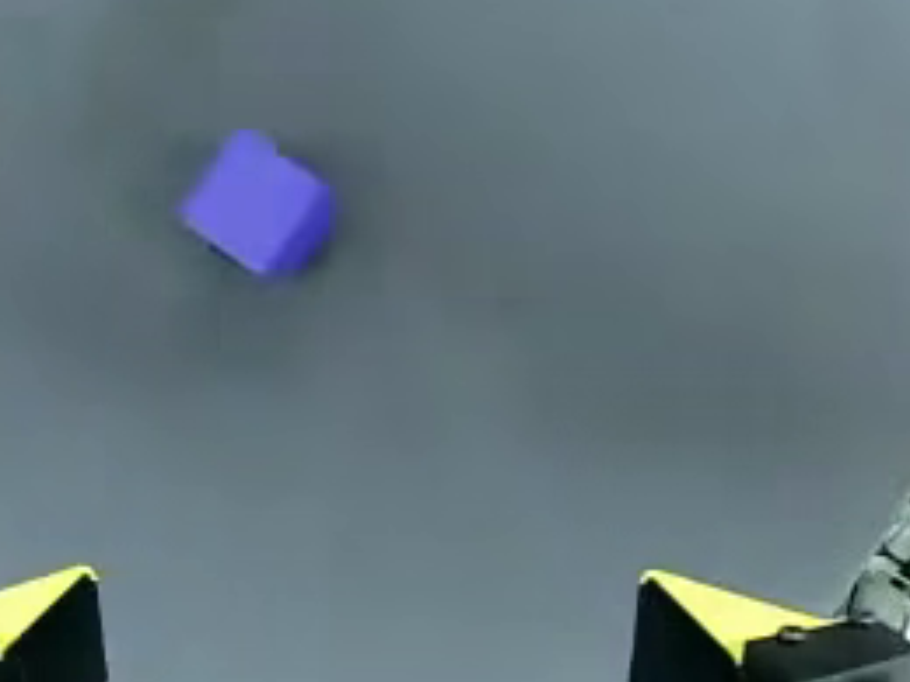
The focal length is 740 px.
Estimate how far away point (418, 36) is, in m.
0.215
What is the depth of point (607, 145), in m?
0.206
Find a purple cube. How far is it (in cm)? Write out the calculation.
Position in the image: (264, 208)
Edges: (230, 257), (295, 162)
Apparent size = sqrt((295 - 230)^2 + (257 - 162)^2) = 115 px
Physical size: about 3.1 cm
Depth = focal length * physical size / apparent size = 740 * 3.1 / 115 = 19.9 cm
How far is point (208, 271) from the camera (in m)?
0.225
